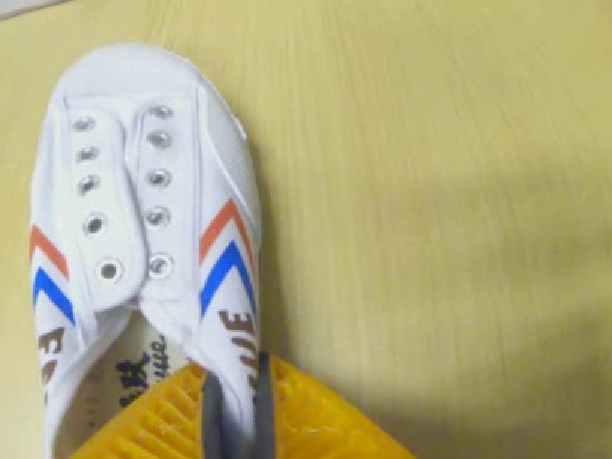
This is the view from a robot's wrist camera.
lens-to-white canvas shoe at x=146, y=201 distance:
167 mm
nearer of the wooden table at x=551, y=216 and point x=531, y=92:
The wooden table at x=551, y=216
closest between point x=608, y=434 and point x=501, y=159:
Point x=608, y=434
